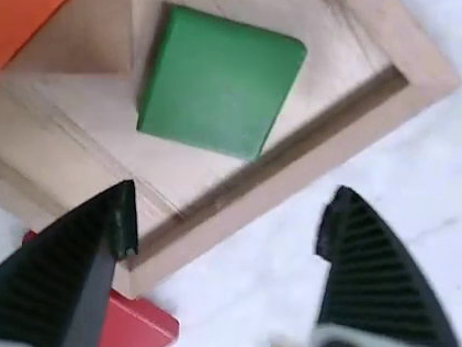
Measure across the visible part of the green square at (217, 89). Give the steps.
Real span ≈ 3.5 cm
Edge pixels: (201, 147), (236, 22)
Span in pixels = √((236 - 201)² + (147 - 22)²) = 130 px
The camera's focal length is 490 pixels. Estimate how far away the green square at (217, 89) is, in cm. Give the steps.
Distance from the camera = focal length × real span / span in pixels = 490 × 3.5 / 130 = 13.2 cm
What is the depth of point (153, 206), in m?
0.16
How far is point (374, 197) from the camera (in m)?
0.15
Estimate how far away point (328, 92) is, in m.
0.14
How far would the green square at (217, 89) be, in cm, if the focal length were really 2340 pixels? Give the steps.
Distance from the camera = focal length × real span / span in pixels = 2340 × 3.5 / 130 = 63.0 cm
